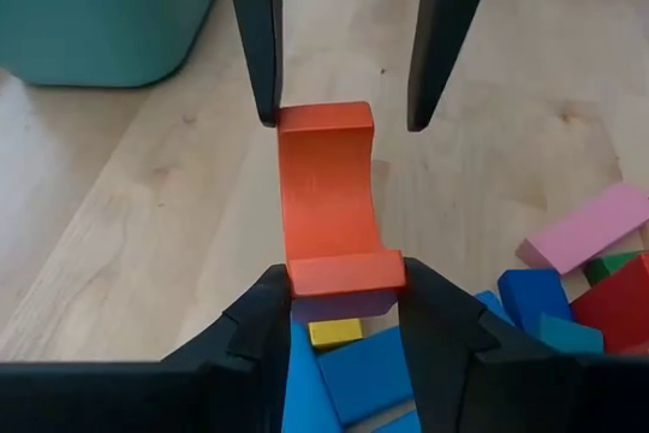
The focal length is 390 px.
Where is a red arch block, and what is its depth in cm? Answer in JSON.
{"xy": [347, 272], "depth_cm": 9.5}
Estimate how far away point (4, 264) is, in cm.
22.5
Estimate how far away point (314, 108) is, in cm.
11.8
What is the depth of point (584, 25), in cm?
32.3
